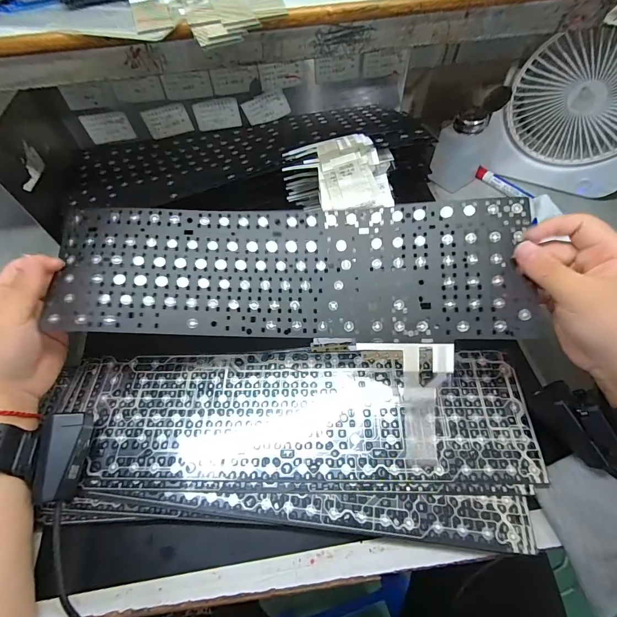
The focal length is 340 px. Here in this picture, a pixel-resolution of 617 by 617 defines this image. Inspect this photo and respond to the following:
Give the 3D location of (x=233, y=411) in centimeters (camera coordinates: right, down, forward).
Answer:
(-7.2, 10.0, 33.2)

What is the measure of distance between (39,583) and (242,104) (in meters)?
0.55

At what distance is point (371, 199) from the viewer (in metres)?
0.35

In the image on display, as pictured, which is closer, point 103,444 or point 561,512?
point 561,512

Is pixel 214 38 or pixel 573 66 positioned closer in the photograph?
pixel 214 38

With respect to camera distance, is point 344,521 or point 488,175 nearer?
point 344,521

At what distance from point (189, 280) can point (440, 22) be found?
30.8 cm

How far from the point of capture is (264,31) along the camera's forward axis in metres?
0.27

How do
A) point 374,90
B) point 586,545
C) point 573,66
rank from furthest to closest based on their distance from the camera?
point 374,90 → point 573,66 → point 586,545

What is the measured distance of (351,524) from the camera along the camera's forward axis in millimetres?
279

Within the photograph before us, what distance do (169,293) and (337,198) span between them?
194 mm

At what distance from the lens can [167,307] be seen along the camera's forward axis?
1.027 ft

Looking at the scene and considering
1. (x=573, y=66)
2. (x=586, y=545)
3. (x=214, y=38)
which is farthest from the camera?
(x=573, y=66)

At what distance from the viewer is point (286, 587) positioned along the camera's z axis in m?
0.27

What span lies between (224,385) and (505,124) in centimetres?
51.1

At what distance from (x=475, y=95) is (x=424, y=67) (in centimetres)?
10.2

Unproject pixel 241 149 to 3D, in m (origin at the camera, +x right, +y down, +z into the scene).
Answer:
(-0.089, -0.210, 0.450)

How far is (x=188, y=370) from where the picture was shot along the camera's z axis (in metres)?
0.36

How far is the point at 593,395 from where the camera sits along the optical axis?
288 millimetres

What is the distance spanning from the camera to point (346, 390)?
33.5 centimetres

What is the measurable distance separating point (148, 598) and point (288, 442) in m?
0.16

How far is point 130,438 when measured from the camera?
12.72 inches

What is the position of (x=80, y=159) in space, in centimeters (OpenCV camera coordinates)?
(-31.4, -20.5, 47.1)
